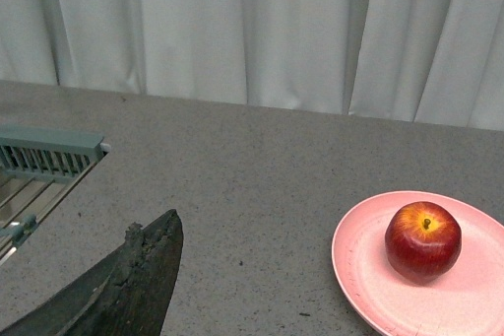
Q1. Quick one, camera's view: which side of the apple is closer to the gripper, left or right?
A1. left

Q2. Seen from the wrist camera, if a straight sideways move brings the gripper against the apple, which side of the apple, left or right, stays untouched?
A2. right

